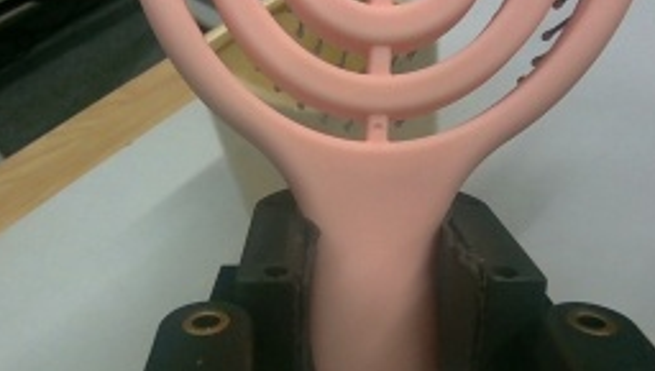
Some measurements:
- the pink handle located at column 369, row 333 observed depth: 8 centimetres
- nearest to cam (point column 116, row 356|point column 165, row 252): Point column 116, row 356
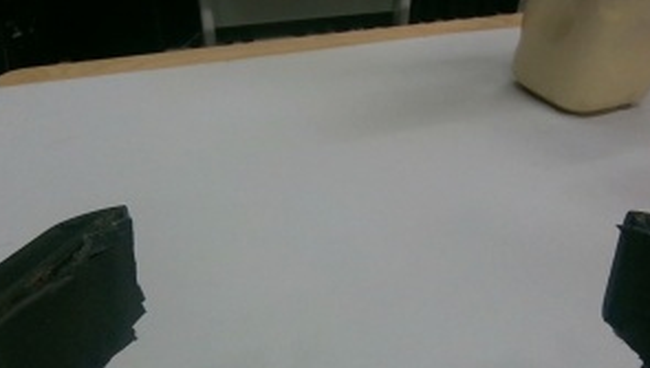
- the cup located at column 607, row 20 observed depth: 31 centimetres
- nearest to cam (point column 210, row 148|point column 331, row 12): Point column 210, row 148
